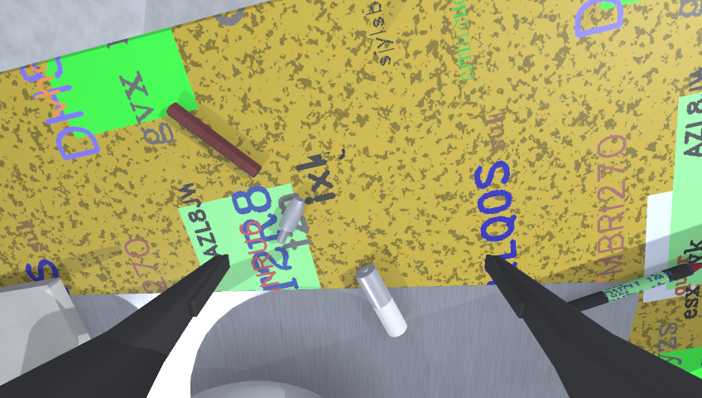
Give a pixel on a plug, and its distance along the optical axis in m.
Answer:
(290, 218), 0.196 m

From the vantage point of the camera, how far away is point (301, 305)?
0.226 m

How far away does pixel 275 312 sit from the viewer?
0.228 meters

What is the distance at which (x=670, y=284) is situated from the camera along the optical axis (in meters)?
0.219

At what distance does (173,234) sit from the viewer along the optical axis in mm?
211

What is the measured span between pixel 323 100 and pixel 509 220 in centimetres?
13.7

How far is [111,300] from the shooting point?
0.743 ft

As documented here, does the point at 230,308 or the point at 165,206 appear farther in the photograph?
the point at 230,308

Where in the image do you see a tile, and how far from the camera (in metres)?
(36,326), 0.222 metres

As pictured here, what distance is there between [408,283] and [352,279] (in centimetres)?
3.8

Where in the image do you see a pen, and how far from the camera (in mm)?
(635,286), 212 mm

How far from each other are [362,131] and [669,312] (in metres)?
0.245

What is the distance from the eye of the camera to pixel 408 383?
0.806ft

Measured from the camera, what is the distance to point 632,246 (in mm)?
211

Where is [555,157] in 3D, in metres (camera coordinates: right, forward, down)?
(0.122, 0.194, -0.025)

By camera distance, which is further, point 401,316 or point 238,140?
point 401,316

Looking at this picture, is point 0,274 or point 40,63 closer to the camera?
point 40,63

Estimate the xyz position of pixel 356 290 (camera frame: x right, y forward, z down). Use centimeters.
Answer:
(0.4, 22.2, 6.2)

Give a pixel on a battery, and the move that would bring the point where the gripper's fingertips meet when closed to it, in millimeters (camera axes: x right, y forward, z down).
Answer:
[381, 300], offset (17, 87, 42)

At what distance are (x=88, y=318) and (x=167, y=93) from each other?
6.77 inches

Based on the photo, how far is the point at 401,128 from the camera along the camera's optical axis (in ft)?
0.623
